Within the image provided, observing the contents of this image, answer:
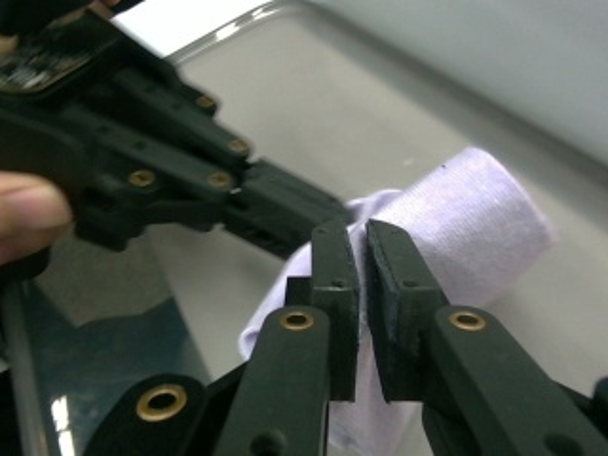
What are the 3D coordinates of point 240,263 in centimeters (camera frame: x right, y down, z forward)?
(-2.7, 1.5, 17.7)

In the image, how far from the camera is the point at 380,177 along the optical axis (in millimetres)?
187

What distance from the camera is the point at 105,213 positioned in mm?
113

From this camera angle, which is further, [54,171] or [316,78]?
[316,78]

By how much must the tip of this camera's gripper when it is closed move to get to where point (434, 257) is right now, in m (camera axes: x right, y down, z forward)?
(0.019, 0.001, -0.012)

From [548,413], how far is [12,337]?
201 millimetres

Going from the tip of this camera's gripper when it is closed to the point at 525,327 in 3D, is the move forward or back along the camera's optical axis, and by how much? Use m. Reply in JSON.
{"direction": "forward", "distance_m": 0.024}

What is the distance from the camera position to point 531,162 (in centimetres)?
17.3

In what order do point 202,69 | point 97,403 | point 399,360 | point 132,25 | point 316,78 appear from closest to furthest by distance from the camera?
1. point 399,360
2. point 97,403
3. point 316,78
4. point 202,69
5. point 132,25

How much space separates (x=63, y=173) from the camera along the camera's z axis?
0.358 ft

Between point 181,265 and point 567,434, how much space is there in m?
0.163

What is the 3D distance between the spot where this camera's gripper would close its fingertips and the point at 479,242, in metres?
0.033

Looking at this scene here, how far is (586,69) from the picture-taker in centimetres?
14.1

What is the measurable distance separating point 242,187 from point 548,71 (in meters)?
0.126

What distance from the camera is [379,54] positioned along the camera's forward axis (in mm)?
241

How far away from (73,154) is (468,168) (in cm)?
10.2

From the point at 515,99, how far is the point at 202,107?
13.4 cm

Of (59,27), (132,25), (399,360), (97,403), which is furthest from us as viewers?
(132,25)

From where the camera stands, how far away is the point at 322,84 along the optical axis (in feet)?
0.778

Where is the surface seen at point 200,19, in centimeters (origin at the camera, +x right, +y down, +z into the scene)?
(-7.8, -15.8, 31.5)

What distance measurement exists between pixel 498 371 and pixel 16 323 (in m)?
0.198

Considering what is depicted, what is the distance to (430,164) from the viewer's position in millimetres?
185

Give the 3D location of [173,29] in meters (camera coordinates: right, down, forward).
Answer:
(-0.098, -0.150, 0.314)

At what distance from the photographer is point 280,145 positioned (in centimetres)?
21.4

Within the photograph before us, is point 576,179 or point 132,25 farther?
point 132,25

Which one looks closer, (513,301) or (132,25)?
(513,301)

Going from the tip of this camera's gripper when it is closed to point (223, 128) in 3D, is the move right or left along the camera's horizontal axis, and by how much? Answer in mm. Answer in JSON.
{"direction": "left", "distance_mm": 40}
